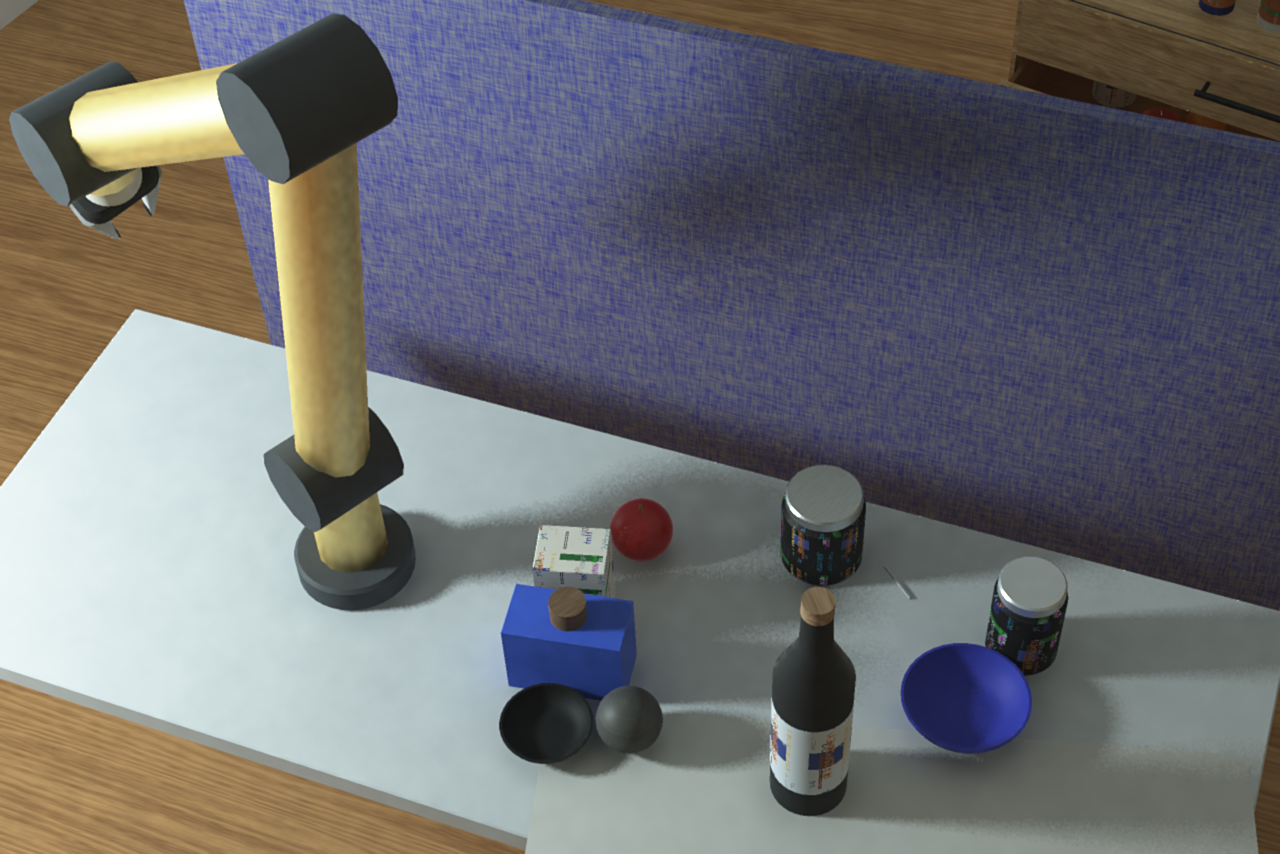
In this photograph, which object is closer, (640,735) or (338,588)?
(640,735)

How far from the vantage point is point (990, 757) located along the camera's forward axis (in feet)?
6.390

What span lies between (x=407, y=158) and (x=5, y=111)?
2010 mm

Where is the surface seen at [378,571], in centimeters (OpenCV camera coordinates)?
(-27.7, 15.3, 208.4)

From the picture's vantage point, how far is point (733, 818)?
1913 mm

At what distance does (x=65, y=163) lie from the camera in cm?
177.7

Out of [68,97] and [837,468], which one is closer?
[68,97]

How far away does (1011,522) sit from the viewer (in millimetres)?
2503

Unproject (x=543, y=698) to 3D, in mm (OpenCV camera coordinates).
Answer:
(-98, 276, 2000)

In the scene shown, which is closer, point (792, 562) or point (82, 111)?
point (82, 111)

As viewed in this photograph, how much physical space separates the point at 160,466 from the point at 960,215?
0.942m

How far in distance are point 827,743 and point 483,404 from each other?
667 mm

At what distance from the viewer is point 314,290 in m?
1.702

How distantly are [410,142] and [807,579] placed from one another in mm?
750

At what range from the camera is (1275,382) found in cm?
217.1

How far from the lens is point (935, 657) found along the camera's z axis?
78.60 inches

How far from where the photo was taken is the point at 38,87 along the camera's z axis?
163.64 inches

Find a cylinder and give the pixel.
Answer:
[567,609]
